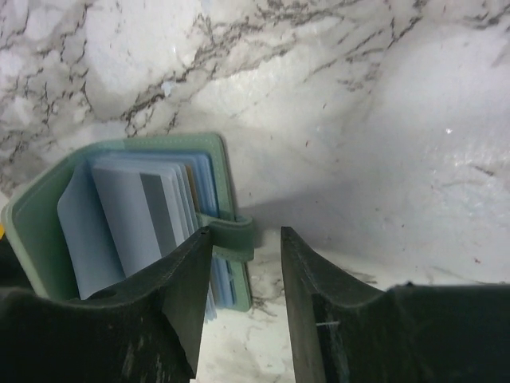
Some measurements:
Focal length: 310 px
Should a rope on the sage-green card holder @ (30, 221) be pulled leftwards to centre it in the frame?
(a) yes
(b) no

(b)

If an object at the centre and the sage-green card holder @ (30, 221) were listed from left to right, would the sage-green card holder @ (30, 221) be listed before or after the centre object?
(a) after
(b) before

(b)

